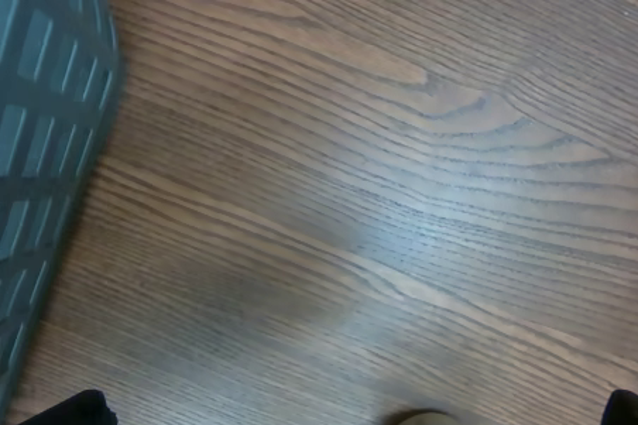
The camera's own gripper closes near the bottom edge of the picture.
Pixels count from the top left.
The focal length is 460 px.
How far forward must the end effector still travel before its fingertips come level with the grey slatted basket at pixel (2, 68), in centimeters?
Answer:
Looks like 8.7 centimeters.
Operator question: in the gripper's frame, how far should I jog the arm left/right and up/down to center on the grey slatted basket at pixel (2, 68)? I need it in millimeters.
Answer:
It's 107 millimeters to the left and 62 millimeters up in the gripper's frame.
